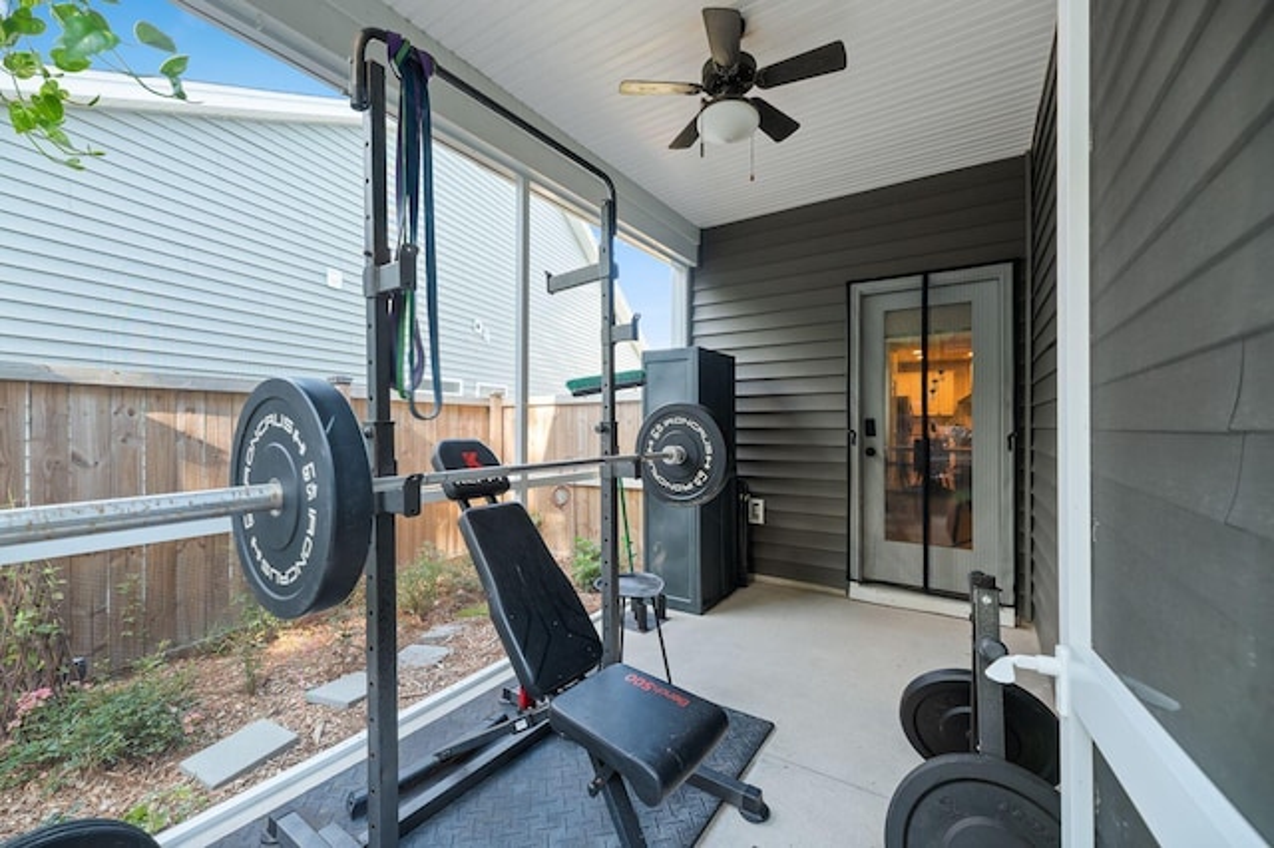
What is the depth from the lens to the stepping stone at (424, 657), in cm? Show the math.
Edges: (397, 654), (450, 654)
Physical span across the line of sight ≈ 26.6 cm
Span in pixels = 450 − 397 = 53 px
Focal length ≈ 520 px
Distance from the camera = focal length × physical span / span in pixels = 520 × 26.6 / 53 = 261.0 cm
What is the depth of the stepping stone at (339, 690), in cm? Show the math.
Edges: (305, 700), (366, 675)
Physical span across the line of sight ≈ 27.7 cm
Span in pixels = √((366 − 305)² + (700 − 675)²) = 66 px
Distance from the camera = focal length × physical span / span in pixels = 520 × 27.7 / 66 = 218.2 cm
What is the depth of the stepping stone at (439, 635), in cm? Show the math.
Edges: (419, 638), (464, 627)
Physical span across the line of sight ≈ 24.6 cm
Span in pixels = √((464 − 419)² + (638 − 627)²) = 46 px
Distance from the camera = focal length × physical span / span in pixels = 520 × 24.6 / 46 = 278.1 cm
